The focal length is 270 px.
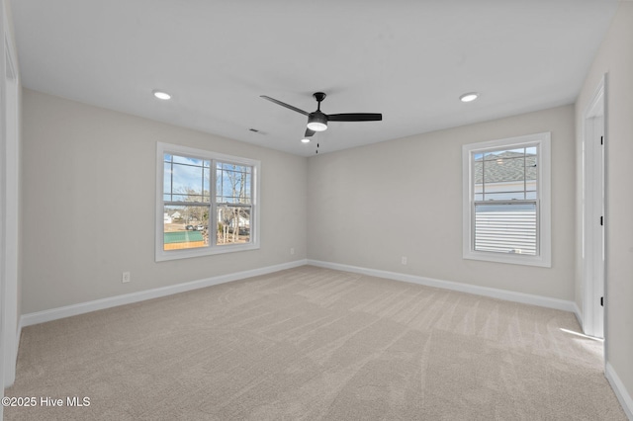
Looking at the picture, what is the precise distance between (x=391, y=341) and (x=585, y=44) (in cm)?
299

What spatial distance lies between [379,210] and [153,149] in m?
3.88

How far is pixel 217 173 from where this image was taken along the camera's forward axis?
4.84m

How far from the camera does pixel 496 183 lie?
4.02m

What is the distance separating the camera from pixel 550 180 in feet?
11.6

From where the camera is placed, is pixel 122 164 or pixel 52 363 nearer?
pixel 52 363

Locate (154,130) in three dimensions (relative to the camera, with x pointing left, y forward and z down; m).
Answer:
(2.36, 3.98, -1.16)

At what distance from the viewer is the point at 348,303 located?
3.68 metres

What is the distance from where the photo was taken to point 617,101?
190cm

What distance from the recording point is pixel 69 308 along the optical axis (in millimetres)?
3211

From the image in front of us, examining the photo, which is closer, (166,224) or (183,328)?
(183,328)

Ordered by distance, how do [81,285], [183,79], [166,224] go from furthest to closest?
[166,224]
[81,285]
[183,79]

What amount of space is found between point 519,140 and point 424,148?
1298mm

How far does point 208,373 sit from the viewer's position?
2084mm

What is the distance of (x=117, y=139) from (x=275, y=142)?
98.0 inches

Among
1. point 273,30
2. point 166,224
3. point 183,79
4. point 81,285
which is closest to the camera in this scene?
point 273,30

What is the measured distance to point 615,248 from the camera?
1.90m

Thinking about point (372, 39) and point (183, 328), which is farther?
point (183, 328)

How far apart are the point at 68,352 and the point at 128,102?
274cm

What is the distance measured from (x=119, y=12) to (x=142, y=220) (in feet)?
8.99

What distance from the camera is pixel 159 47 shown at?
2.27 metres

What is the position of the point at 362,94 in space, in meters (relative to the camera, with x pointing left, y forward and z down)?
(-0.52, 3.09, -1.32)

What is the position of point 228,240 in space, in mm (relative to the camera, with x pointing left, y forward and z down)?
(1627, 5066, 561)
